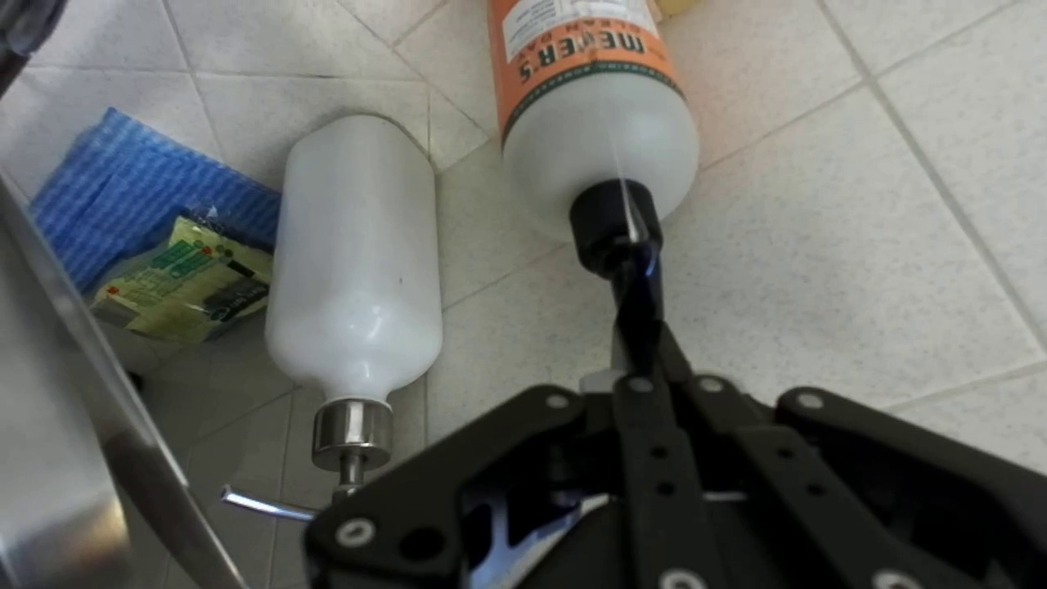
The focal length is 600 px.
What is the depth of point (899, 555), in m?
0.073
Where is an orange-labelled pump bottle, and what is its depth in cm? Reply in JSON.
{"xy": [593, 132], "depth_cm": 18.5}
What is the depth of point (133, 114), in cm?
29.3
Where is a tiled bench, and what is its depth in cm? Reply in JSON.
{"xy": [834, 262], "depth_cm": 19.1}
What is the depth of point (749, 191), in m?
0.220
